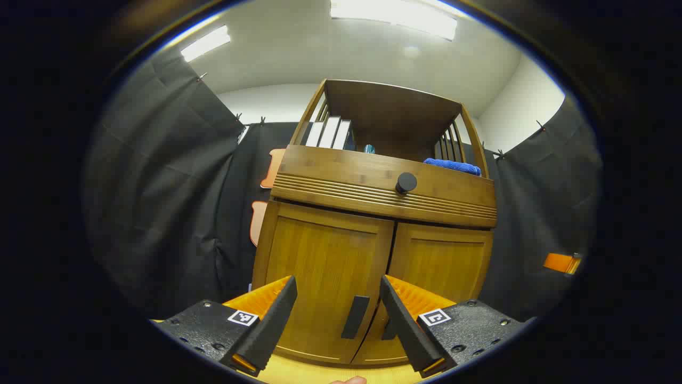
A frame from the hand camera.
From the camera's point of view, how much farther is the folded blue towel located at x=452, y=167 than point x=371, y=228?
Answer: Roughly 6.1 cm.
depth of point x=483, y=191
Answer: Roughly 33.5 cm.
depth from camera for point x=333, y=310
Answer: Roughly 28.4 cm.
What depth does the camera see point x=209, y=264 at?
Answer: Roughly 71.1 cm.
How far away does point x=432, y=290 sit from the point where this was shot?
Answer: Roughly 29.3 cm.
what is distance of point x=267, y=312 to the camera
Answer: Roughly 7.8 cm.
